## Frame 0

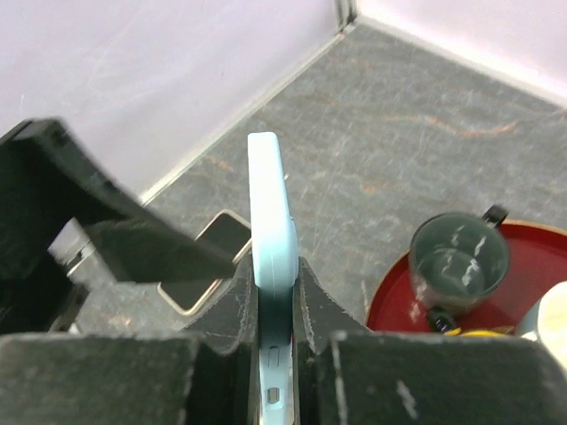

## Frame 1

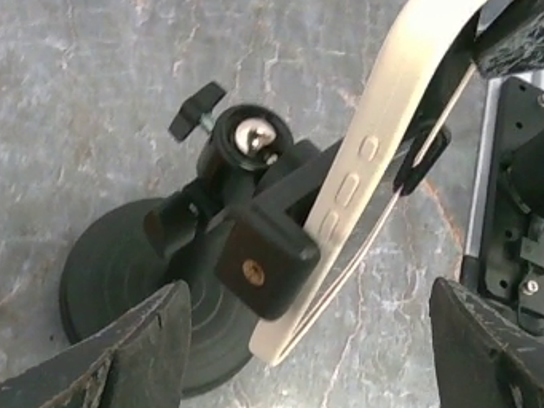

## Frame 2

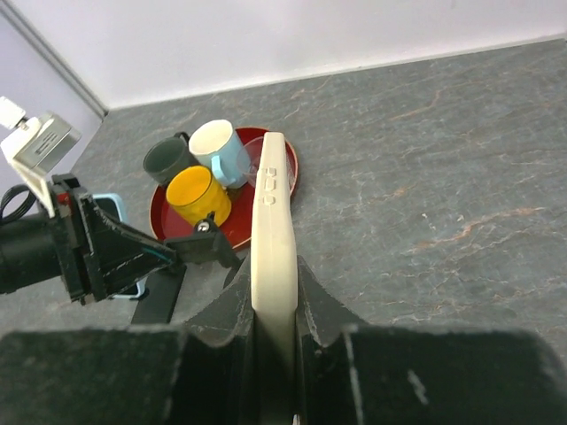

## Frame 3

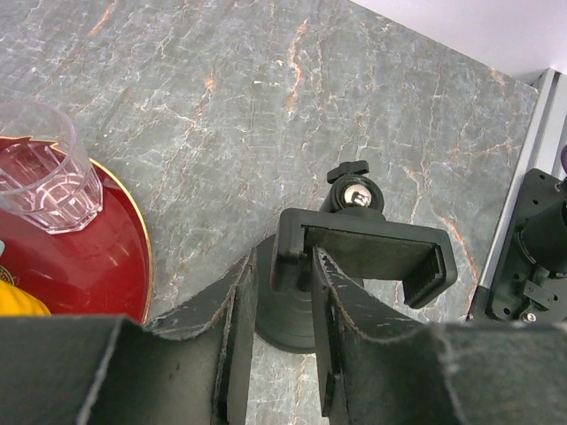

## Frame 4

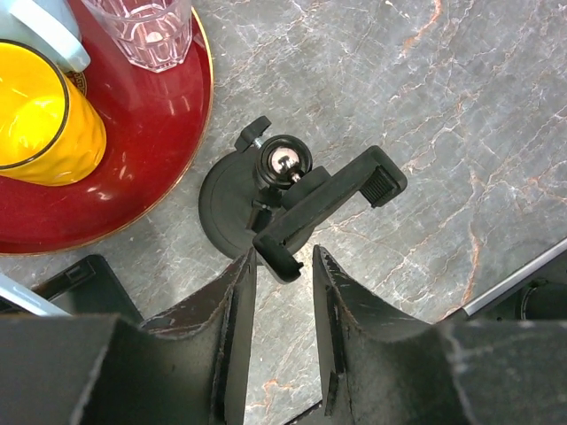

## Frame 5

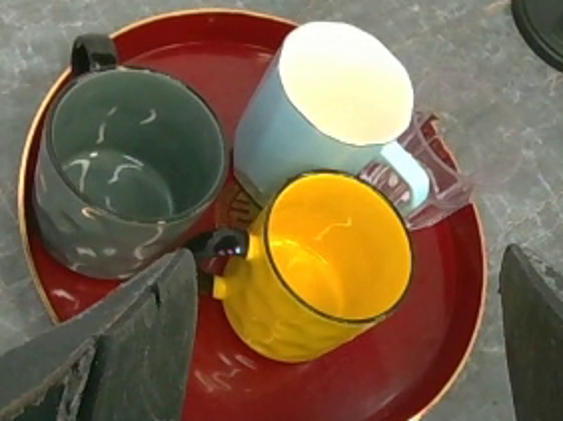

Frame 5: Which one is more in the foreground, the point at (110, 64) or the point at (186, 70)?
Looks like the point at (110, 64).

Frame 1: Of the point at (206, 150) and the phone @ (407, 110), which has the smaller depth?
The phone @ (407, 110) is nearer.

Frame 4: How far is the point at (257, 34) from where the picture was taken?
Around 35.1 centimetres.

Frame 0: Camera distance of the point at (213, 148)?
Close to 63.6 centimetres.

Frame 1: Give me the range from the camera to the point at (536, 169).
I'd say 41.7 centimetres.

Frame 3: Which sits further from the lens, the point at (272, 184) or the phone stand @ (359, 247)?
Probably the point at (272, 184).

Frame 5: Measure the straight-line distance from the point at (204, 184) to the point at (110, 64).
8.1 centimetres or so.

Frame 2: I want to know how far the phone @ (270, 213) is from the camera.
Close to 11.0 centimetres.

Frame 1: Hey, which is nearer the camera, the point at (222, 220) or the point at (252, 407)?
The point at (222, 220) is closer.

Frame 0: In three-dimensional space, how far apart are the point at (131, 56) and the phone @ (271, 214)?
My estimate is 52.6 centimetres.

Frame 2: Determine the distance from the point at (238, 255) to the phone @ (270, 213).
Roughly 47.0 centimetres in a straight line.

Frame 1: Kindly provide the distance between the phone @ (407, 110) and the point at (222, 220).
I get 11.8 centimetres.

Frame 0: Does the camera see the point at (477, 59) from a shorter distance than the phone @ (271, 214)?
nope

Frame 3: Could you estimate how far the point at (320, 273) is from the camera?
Its depth is about 11.4 centimetres.

